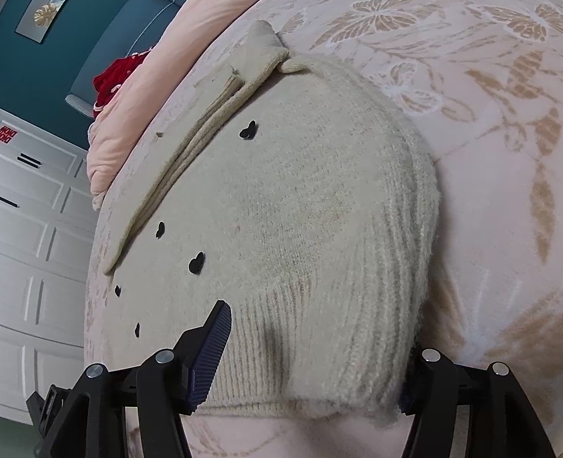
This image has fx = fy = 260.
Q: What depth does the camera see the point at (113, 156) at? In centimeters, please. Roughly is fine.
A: Its depth is about 84 centimeters.
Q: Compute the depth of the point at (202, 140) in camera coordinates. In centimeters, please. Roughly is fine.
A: Estimated at 28 centimeters.
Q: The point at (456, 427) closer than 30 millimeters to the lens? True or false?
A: False.
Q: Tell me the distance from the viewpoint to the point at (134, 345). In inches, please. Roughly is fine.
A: Depth: 10 inches.
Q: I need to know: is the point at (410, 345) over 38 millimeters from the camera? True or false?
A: True.
